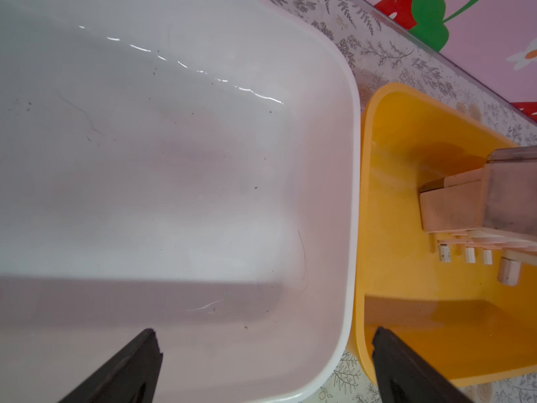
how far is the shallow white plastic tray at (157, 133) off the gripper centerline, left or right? 93 millimetres left
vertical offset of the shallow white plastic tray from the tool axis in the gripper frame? 56 millimetres up
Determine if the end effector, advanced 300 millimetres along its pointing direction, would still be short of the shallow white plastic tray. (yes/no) no
